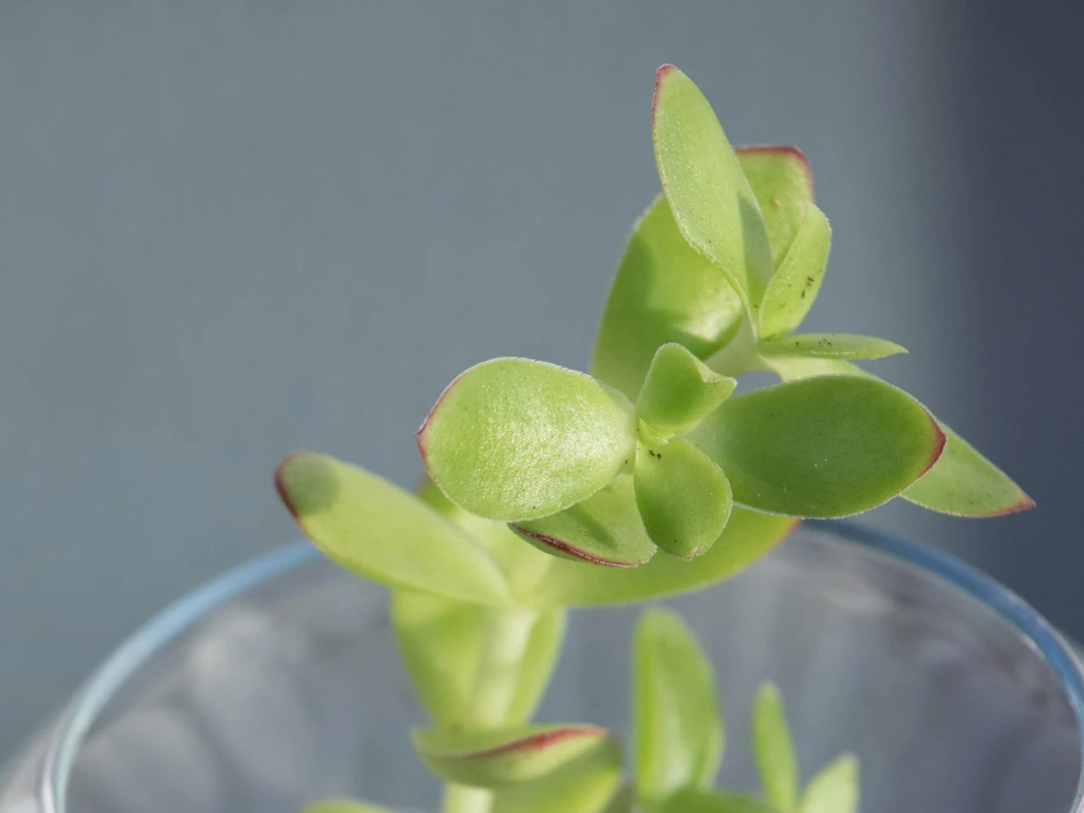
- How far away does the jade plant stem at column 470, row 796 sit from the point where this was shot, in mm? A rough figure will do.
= 383
